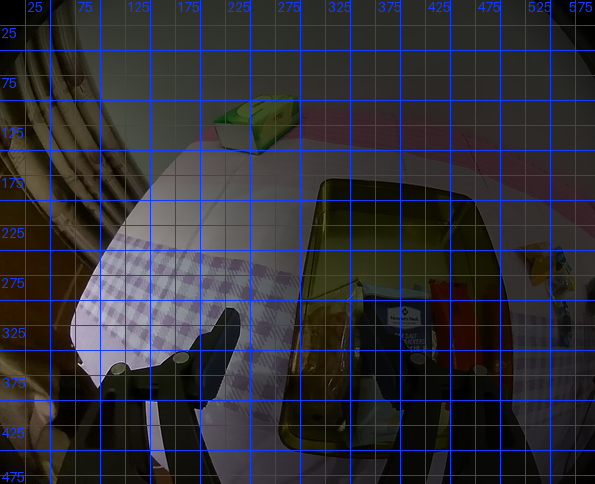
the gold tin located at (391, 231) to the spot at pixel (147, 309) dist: 0.289 m.
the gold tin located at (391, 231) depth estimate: 0.236 m.
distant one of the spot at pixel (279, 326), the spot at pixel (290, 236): The spot at pixel (290, 236).
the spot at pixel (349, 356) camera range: 0.140 m.
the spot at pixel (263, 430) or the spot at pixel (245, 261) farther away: The spot at pixel (245, 261).
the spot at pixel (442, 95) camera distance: 0.311 m.
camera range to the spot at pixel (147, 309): 0.215 m.
